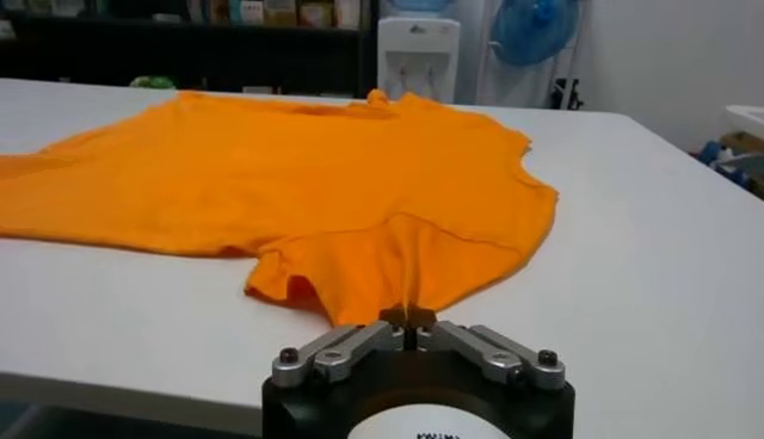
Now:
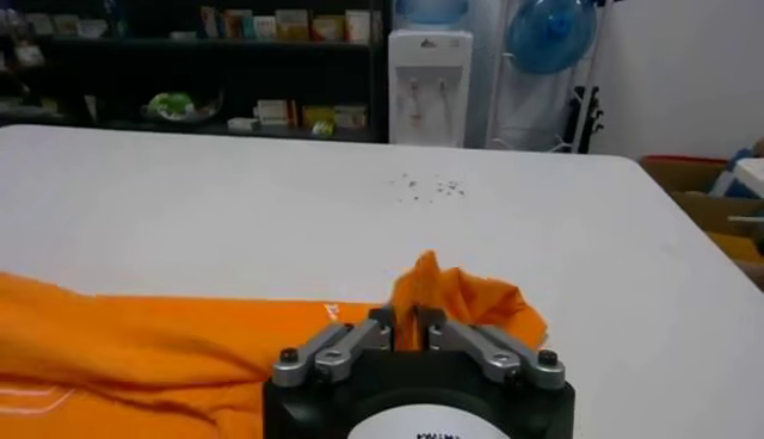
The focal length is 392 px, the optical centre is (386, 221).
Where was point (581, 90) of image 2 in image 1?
[563, 82]
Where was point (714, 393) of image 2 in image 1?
[729, 268]
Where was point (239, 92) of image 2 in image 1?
[223, 78]
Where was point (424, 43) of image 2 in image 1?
[413, 29]
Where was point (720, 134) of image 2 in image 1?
[690, 128]
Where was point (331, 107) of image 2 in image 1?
[317, 95]
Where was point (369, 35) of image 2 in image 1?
[358, 20]
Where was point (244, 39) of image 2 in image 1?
[229, 23]
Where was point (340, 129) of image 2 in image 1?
hidden
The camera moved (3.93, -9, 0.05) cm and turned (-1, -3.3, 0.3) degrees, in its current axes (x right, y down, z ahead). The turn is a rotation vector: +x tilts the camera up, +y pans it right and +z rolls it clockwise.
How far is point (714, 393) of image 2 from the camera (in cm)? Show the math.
Same point in image 1: (729, 268)
Lens distortion: small
Corrected for the turn = (729, 268) rotated by (1, 3.3, -0.3) degrees = (771, 262)
Shift in y = 262 - 393 = -131 px
Pixels from centre = 262 - 221 = 41 px
Depth = (focal length * move down - pixels from centre * move ahead) / shift = (392 * (-9) - 41 * 0.05) / (-131) = (-3528 - 2.05) / (-131) = -3530.05 / (-131) = 26.9 cm
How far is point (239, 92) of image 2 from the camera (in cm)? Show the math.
Same point in image 1: (223, 78)
Lens distortion: small
Corrected for the turn = (223, 78) rotated by (1, 3.3, -0.3) degrees = (247, 74)
Shift in y = 74 - 92 = -18 px
Pixels from centre = 74 - 221 = -147 px
Depth = (focal length * move down - pixels from centre * move ahead) / shift = (392 * (-9) - (-147) * 0.05) / (-18) = (-3528 - (-7.35)) / (-18) = -3520.65 / (-18) = 195.6 cm
